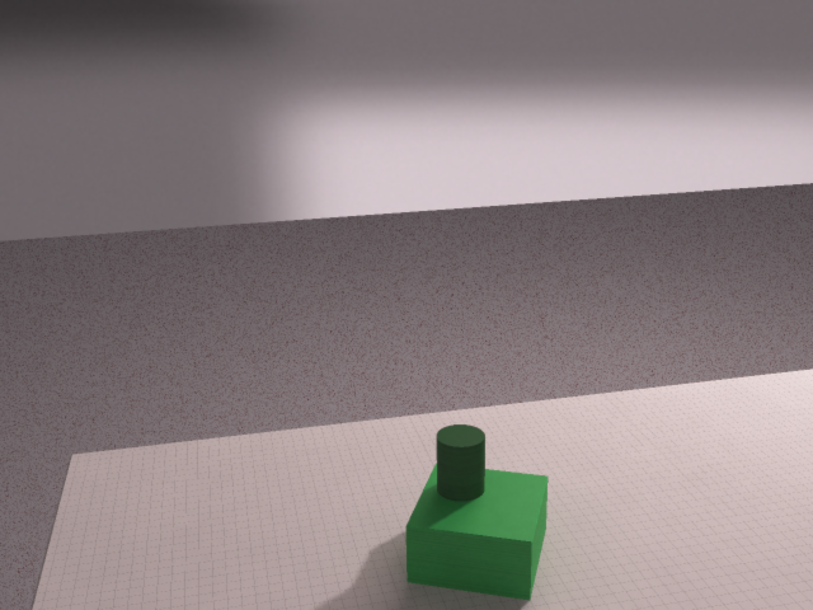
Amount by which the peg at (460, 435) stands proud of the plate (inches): 1.5
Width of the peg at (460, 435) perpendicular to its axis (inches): 1.2
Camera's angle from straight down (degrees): 71
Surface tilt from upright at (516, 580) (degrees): 0
